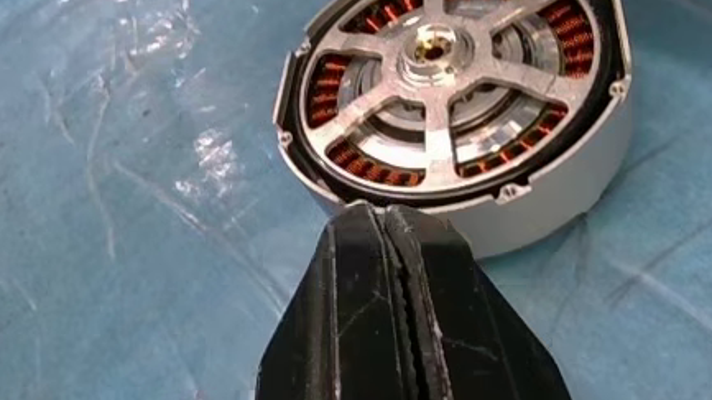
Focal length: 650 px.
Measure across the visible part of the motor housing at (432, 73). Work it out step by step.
Physical size ≈ 9.3 cm
Opposite edges: (307, 28), (629, 144)
Apparent size = √((629 − 307)² + (144 − 28)²) = 342 px
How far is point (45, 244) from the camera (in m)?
0.247
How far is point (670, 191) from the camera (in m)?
0.158
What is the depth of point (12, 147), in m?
0.297
